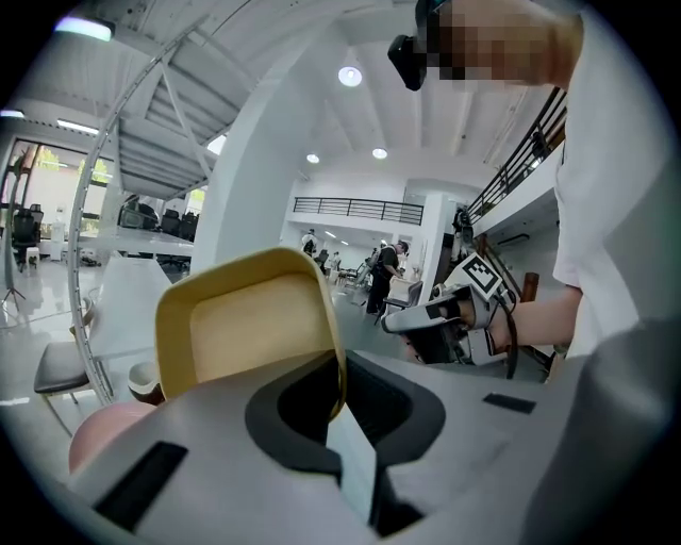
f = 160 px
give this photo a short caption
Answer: gripper holding a yellow container indoors
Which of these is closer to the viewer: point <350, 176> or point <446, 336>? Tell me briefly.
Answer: Should be point <446, 336>.
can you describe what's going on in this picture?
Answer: it's a fisheye view from a gripper in a big, bright white room with railings along an upper level. the gripper's dark jaws are at the edge of a tilted container, and a person in a white top is on the right with a device at their hand. more people and some chairs can be seen in the background.
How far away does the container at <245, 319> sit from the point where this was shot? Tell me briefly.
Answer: It's roughly 0.4 ft from the lens.
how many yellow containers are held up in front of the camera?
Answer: there's just one.
